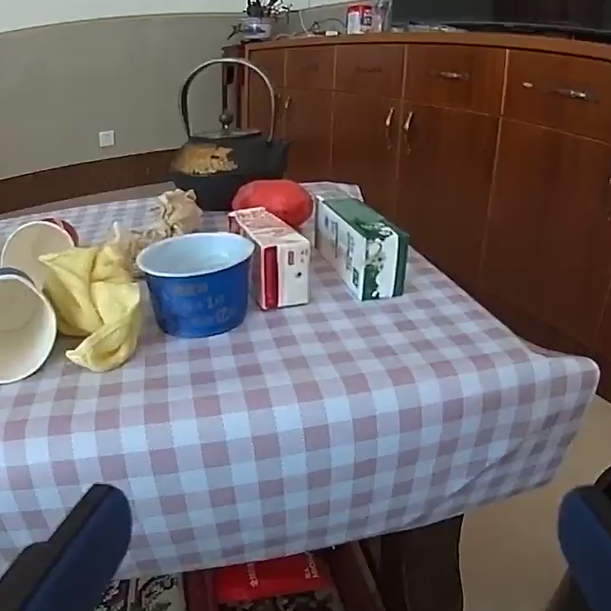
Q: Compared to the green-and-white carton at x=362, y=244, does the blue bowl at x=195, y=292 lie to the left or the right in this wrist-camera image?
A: Left
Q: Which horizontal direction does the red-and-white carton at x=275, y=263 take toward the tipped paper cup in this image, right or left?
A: Left
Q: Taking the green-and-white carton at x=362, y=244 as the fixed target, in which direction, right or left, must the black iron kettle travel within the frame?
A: Right
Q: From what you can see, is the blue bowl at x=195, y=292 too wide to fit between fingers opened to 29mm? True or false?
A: True
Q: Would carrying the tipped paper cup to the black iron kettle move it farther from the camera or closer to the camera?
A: Farther
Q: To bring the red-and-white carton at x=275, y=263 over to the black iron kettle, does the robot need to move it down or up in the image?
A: Up
